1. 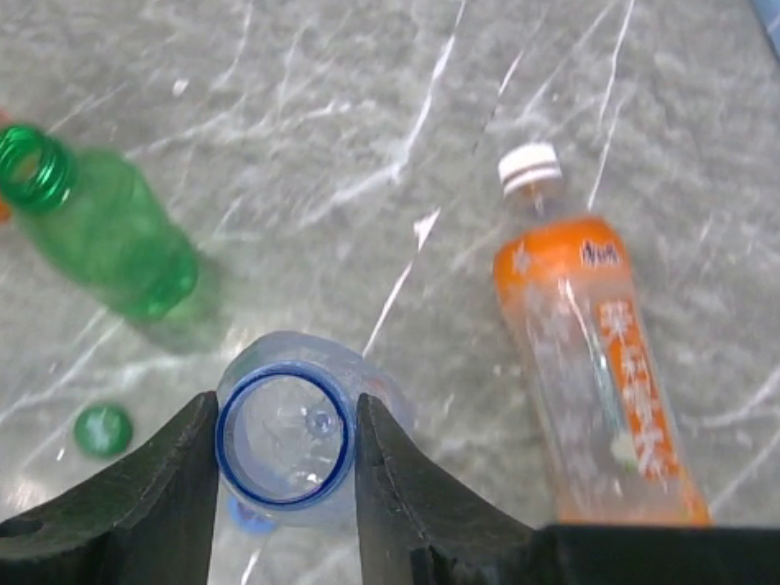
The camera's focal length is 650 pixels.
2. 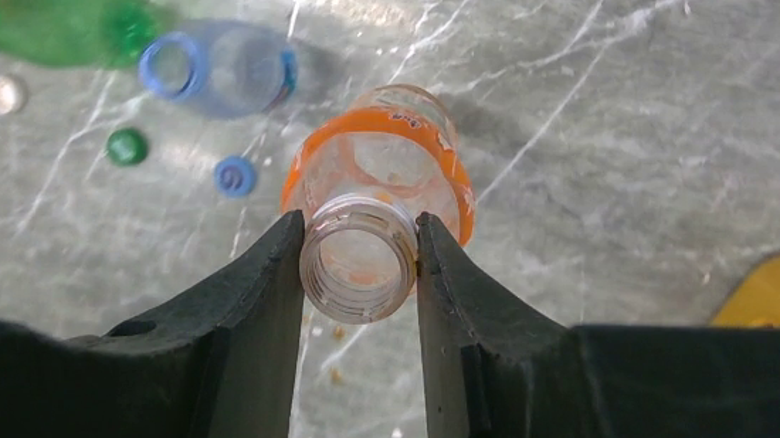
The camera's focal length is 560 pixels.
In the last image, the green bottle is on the left.
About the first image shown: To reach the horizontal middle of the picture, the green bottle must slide right.
